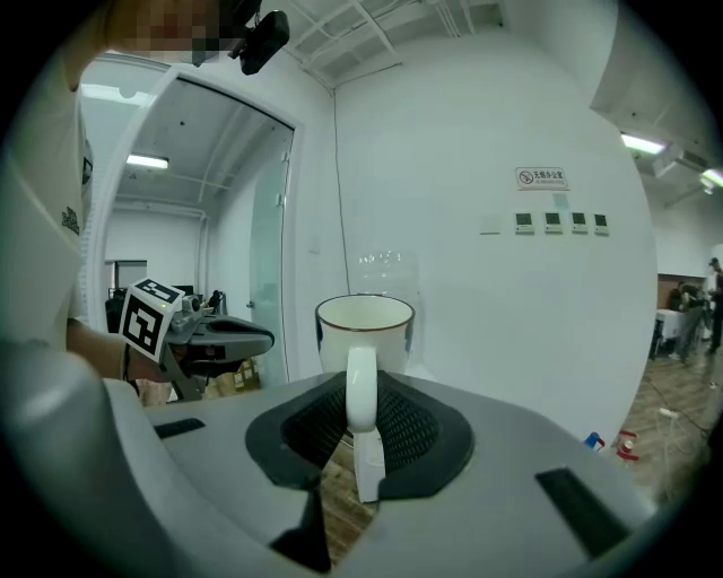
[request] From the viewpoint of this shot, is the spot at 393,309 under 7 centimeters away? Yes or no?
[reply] no
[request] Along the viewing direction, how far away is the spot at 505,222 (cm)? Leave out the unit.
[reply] 57.8
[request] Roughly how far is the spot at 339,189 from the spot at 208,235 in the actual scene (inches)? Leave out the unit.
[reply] 154.8
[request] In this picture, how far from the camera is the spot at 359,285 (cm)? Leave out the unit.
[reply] 61.7
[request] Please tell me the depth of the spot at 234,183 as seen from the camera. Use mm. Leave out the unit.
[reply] 2436
